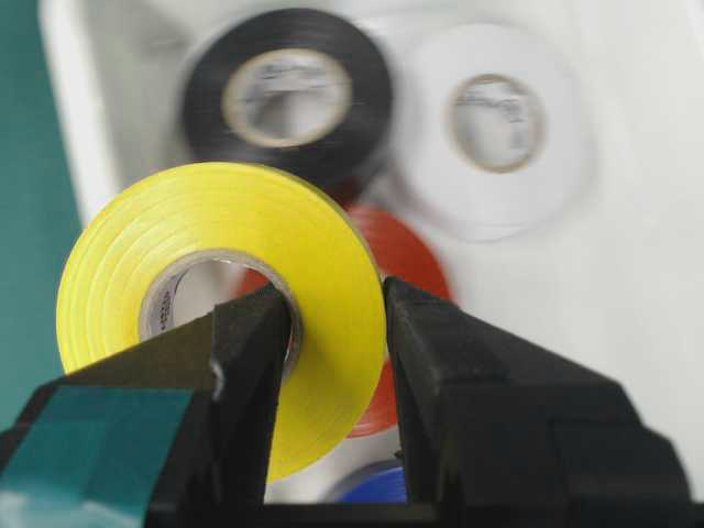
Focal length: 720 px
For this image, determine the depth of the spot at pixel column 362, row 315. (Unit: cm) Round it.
Maybe 13 cm.
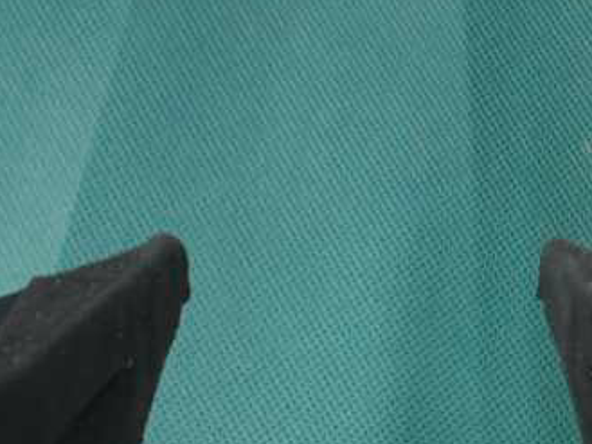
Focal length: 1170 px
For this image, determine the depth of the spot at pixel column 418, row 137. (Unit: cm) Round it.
Maybe 24 cm.
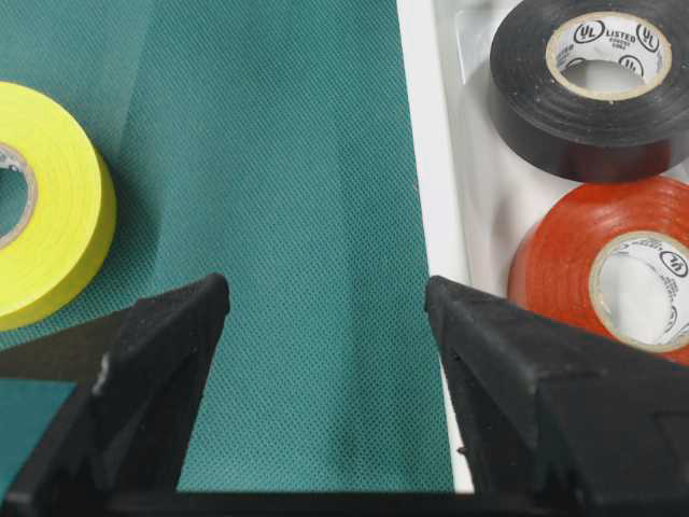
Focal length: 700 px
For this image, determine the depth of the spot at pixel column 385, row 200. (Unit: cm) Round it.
Maybe 23 cm.
